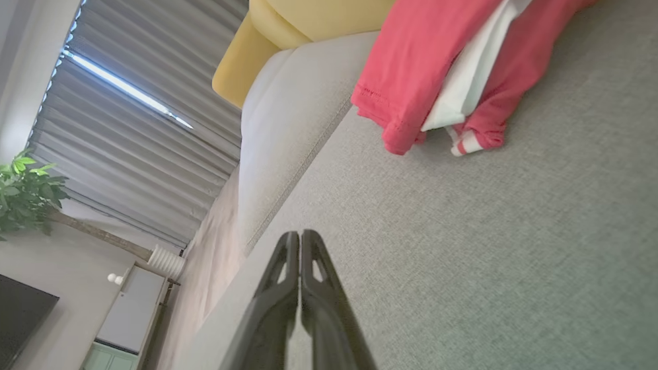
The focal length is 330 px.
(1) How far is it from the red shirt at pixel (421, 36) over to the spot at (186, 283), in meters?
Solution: 3.031 meters
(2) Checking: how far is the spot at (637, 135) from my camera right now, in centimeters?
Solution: 14.4 centimeters
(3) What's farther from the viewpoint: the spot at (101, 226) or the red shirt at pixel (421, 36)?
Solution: The spot at (101, 226)
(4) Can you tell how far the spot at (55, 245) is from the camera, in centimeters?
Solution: 276.8 centimeters
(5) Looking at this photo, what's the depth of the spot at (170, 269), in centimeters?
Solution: 312.8 centimeters
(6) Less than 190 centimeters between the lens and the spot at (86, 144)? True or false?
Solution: False
